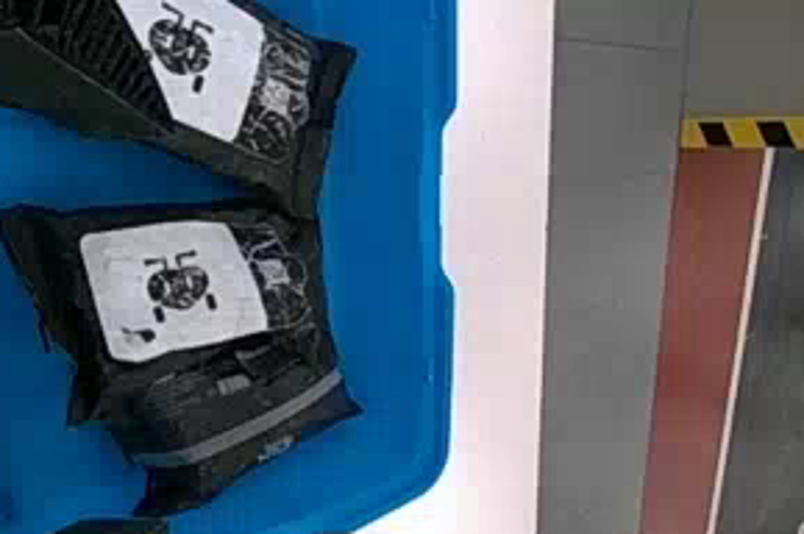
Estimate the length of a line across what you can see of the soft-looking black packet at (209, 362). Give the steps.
Real size ≈ 13.2 cm
Endpoints: (150, 205), (249, 468)
Apparent size = √((249 - 150)² + (468 - 205)²) = 281 px
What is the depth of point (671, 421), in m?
2.635
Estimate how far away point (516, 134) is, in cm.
43.7
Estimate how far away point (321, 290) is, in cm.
31.5
